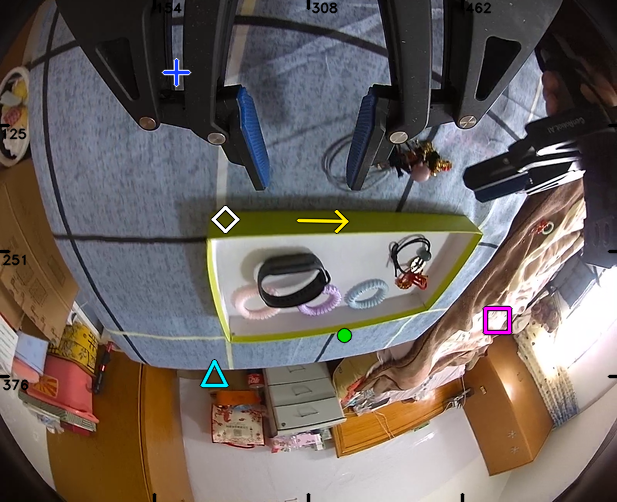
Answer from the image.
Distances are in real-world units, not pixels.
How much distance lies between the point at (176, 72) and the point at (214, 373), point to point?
~166.0 centimeters.

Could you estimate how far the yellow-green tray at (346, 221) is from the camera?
~17.9 centimeters.

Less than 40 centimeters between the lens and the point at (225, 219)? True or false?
True.

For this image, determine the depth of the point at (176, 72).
~9.6 centimeters.

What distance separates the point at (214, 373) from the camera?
~131.9 centimeters.

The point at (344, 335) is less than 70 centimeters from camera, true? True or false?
True.

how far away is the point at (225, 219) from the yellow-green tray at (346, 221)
~8.9 centimeters.

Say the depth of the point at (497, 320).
~103.9 centimeters.

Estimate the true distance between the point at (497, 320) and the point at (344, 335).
~131.2 centimeters.

